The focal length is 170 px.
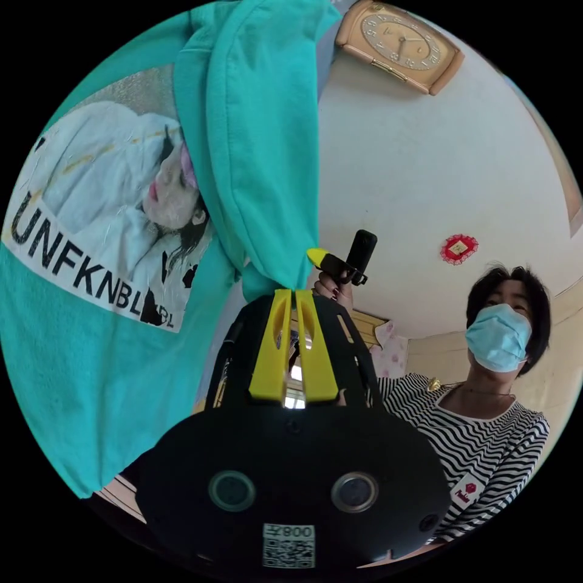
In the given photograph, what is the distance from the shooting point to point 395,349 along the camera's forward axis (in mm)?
1632

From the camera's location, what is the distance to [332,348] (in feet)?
0.263

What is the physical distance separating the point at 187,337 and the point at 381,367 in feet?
5.711

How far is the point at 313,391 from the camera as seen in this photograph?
0.063 meters

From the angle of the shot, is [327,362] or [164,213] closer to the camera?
[327,362]

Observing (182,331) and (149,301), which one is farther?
(182,331)

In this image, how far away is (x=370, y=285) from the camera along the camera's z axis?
1211 mm

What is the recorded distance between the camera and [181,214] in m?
0.137

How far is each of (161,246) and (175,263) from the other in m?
0.033

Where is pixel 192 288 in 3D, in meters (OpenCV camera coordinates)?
(-0.135, -0.012, 0.204)

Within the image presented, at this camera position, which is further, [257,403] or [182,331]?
[182,331]

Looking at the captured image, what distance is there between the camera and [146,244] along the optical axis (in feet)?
0.346

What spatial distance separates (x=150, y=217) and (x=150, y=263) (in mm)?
40

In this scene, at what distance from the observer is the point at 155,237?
0.370 feet

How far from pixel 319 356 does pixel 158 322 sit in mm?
165

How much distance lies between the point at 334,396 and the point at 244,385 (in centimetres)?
3.8

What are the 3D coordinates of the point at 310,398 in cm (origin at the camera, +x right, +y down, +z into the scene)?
(0.6, 4.0, 6.1)

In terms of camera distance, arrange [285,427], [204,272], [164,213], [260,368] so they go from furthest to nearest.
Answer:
[204,272]
[164,213]
[260,368]
[285,427]

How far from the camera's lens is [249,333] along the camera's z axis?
8.8 centimetres

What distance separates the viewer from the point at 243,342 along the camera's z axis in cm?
8.3

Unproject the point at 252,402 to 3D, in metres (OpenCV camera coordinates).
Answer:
(-0.017, 0.044, 0.061)

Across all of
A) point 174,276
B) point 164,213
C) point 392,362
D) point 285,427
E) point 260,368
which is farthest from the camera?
point 392,362

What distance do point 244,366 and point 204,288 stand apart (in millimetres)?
205
